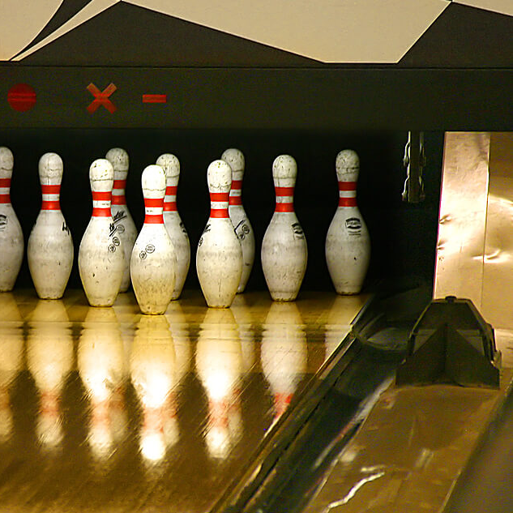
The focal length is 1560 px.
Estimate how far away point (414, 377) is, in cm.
327.2
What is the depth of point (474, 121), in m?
3.172
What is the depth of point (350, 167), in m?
4.398
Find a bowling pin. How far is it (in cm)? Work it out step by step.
Pixel: (175, 220)
Edge pixels: (167, 154), (180, 295)
Size in pixels = √((180 − 167)² + (295 − 154)²) = 142 px
Physical size ≈ 39.9 cm
Depth = focal length × physical size / size in pixels = 1560 × 39.9 / 142 = 438.3 cm
